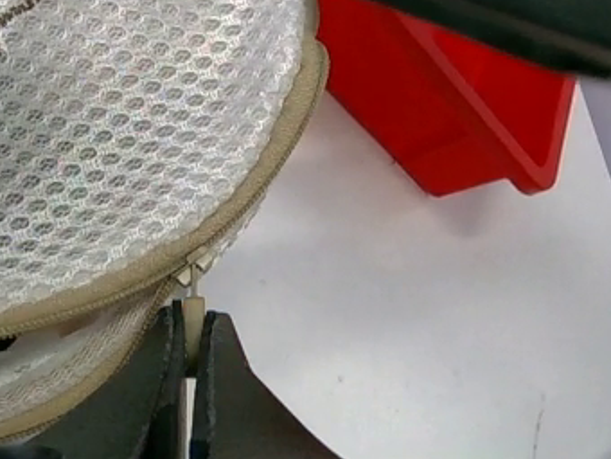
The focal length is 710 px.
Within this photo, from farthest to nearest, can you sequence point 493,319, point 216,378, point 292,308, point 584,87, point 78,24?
point 584,87 > point 493,319 > point 292,308 > point 78,24 > point 216,378

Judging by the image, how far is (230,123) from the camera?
14.8 cm

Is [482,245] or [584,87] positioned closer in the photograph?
[482,245]

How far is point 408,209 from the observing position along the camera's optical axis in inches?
17.91

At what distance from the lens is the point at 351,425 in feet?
1.221

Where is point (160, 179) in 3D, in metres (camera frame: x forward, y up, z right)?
(0.140, 0.010, -0.029)

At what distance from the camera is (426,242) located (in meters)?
0.459

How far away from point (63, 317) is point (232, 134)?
5.1 cm

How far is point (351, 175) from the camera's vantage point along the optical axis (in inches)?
16.83

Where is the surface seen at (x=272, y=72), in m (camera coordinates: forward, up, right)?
(0.152, 0.034, -0.007)

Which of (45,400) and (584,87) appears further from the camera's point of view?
(584,87)

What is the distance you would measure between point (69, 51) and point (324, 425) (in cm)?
27.2

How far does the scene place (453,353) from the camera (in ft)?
1.463

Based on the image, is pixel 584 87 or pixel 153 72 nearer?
pixel 153 72

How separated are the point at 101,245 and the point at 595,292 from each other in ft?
1.752

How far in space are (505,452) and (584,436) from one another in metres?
0.100

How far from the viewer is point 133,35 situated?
13.7 centimetres

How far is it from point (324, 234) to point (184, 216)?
25.9 centimetres

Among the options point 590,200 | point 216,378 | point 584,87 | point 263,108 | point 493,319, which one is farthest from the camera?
point 584,87

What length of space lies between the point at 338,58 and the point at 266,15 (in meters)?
0.260

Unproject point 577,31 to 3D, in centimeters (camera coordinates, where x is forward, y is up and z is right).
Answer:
(12.6, 3.4, 4.6)

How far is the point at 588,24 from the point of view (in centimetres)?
12.5

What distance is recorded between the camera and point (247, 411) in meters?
0.090
